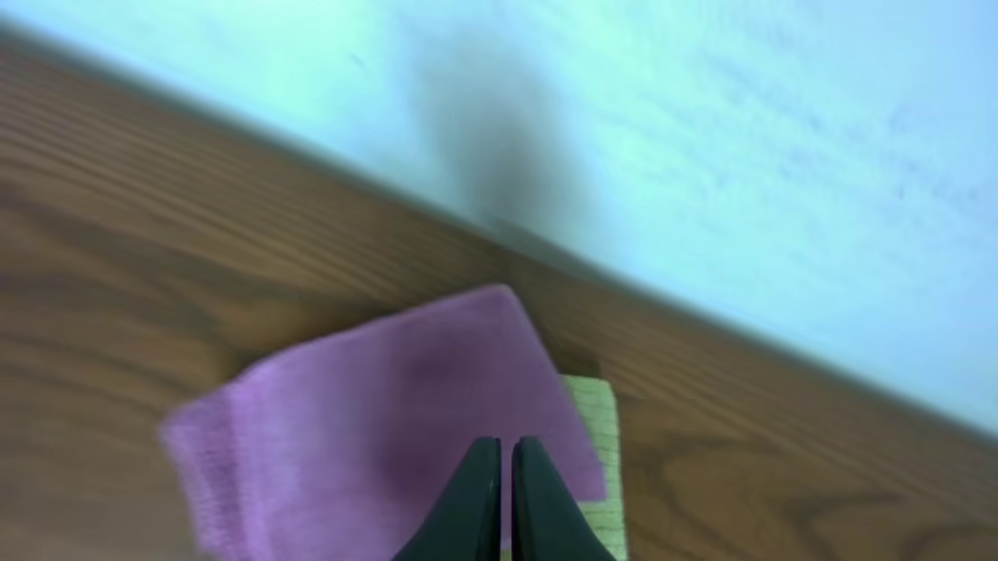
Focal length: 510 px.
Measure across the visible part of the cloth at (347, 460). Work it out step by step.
True size ≈ 17.4 cm
Opposite edges: (193, 511), (565, 389)
Apparent size = √((565 − 193)² + (511 − 389)²) = 391 px
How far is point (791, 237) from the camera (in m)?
0.305
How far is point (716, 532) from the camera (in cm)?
30.3
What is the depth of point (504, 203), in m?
0.329
